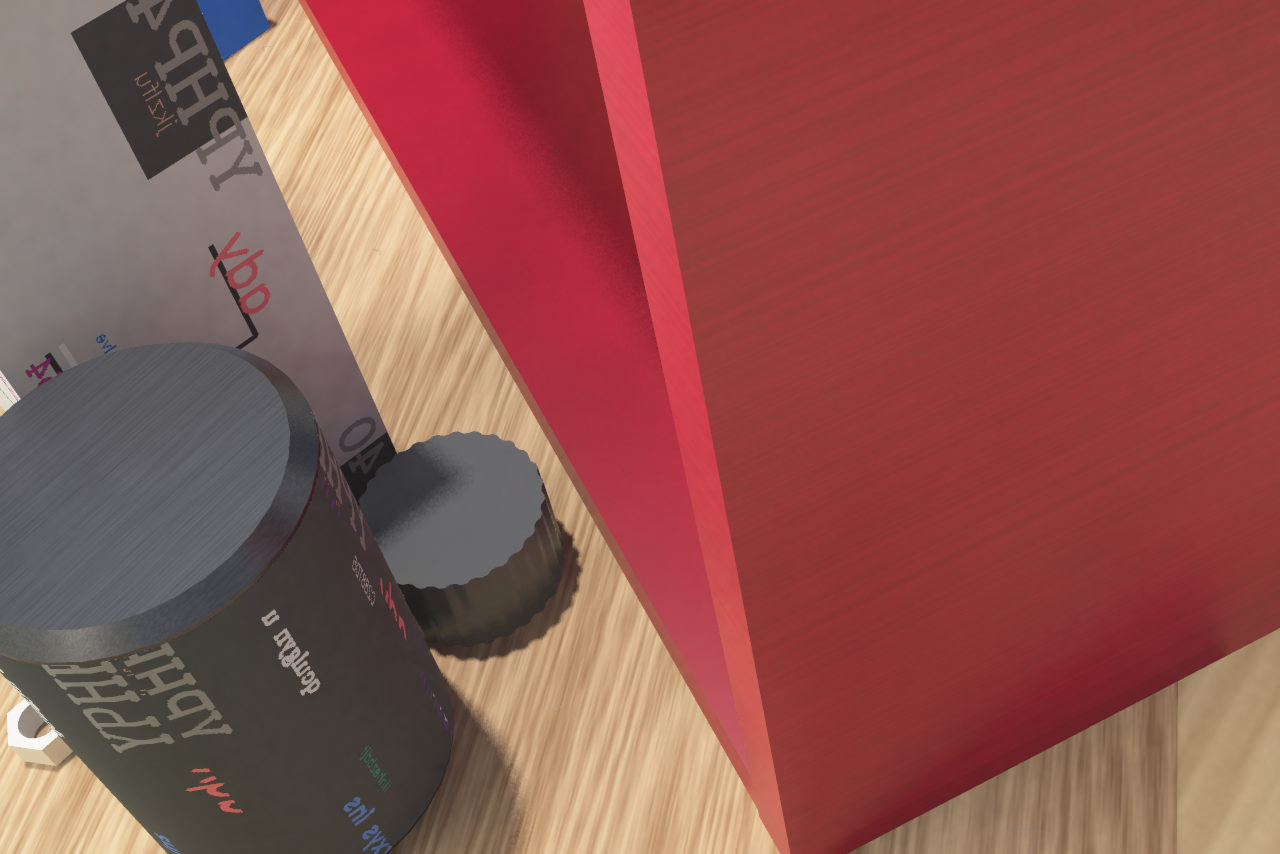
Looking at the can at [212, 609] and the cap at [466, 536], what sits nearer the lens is the can.
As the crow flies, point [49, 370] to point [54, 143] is 5 centimeters.
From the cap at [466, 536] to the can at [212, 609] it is 11 centimeters.
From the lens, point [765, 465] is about 22 centimeters away.
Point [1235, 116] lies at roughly 21 centimeters from the camera.
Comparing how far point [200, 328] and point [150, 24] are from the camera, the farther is point [200, 328].
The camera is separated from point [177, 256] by 33 centimeters.
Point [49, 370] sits 32 centimeters from the camera.
